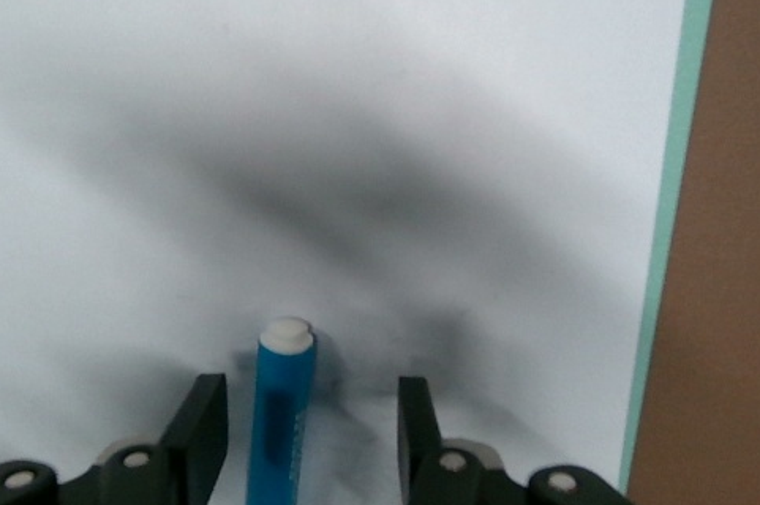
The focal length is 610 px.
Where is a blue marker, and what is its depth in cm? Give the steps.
Pixel: (286, 349)
Edge pixels: (251, 440), (300, 444)
Apparent size = √((300 − 251)² + (444 − 440)²) = 49 px
True size ≈ 1.4 cm
Distance from the camera = focal length × true size ÷ apparent size = 610 × 1.4 ÷ 49 = 17.4 cm
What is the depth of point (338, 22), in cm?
16.6
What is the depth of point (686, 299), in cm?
17.8
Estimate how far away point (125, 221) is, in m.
0.178
